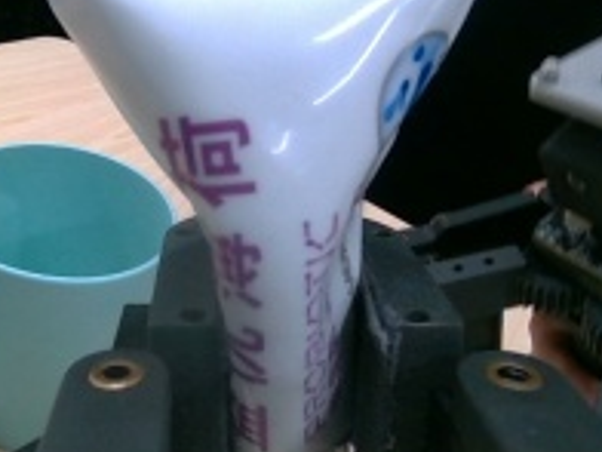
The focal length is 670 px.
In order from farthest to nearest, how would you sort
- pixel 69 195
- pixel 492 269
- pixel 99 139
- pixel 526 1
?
1. pixel 526 1
2. pixel 99 139
3. pixel 69 195
4. pixel 492 269

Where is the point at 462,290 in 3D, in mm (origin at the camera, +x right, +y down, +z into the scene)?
(51, 21, 226)

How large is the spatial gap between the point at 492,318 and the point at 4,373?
0.173m

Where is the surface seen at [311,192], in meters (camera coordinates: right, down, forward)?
(0.001, -0.004, 0.071)

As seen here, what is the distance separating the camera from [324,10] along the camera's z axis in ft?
0.219

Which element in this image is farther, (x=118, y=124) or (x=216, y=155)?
(x=118, y=124)

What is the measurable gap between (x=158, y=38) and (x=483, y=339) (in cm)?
20.6

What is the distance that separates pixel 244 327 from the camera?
7.8 centimetres

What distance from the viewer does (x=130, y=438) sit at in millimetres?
62

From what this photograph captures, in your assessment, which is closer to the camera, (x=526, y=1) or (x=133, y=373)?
(x=133, y=373)

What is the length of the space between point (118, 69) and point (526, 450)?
0.175 ft

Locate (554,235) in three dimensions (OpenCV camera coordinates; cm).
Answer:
(8.1, 0.3, 22.9)

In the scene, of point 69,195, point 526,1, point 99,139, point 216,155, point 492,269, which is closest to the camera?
point 216,155

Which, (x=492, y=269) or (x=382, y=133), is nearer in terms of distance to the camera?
(x=382, y=133)

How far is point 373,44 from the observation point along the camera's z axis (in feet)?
0.228

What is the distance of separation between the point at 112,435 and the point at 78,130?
46.0 centimetres

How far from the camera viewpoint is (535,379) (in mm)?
74

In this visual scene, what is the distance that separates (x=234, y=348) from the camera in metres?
0.080

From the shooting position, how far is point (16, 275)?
0.659 feet

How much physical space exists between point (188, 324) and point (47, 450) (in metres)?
0.023

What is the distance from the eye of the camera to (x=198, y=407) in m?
0.079

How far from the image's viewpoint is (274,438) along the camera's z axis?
8.5cm
